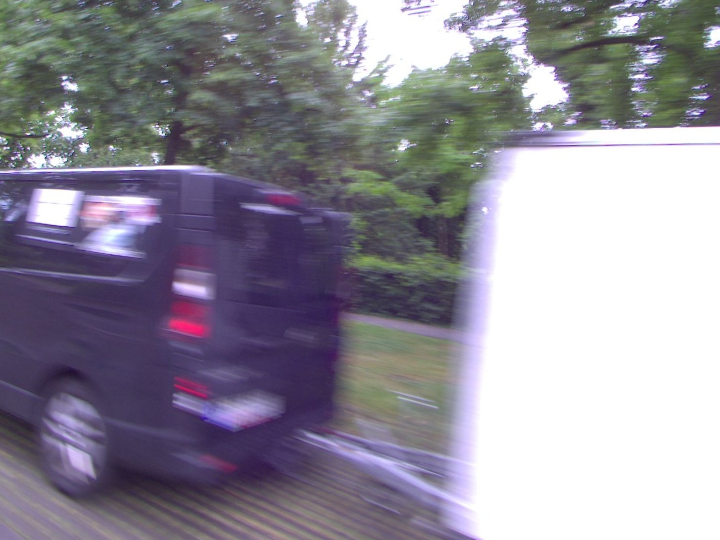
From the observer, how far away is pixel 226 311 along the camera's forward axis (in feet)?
8.46

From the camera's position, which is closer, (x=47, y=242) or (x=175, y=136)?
(x=47, y=242)

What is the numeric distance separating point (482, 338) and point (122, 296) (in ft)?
6.10

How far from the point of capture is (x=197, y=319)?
8.09 feet

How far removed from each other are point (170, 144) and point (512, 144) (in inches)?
377

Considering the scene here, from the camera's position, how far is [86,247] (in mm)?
2775

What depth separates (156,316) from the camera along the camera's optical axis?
8.02ft

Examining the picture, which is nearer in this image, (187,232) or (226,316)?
(187,232)

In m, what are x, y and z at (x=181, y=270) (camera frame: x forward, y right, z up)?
(2.48, -0.93, -0.01)

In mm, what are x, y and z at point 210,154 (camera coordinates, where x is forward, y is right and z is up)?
(11424, -3578, 2652)

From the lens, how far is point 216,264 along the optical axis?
101 inches

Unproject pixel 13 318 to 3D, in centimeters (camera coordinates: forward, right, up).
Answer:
(309, -231, -31)

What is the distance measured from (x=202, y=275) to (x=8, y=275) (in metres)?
1.63

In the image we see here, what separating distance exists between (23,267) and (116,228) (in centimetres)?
92

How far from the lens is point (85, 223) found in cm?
280

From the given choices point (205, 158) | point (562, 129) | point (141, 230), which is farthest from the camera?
point (205, 158)

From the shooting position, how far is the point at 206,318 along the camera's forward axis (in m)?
2.55

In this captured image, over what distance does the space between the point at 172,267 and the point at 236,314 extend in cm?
43

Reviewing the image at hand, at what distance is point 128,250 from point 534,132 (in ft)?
6.84

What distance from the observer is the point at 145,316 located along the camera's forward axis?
2.49 metres

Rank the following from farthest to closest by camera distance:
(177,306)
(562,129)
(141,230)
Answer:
(141,230)
(177,306)
(562,129)

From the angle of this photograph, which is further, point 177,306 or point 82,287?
point 82,287

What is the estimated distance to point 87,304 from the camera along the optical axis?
2693 mm
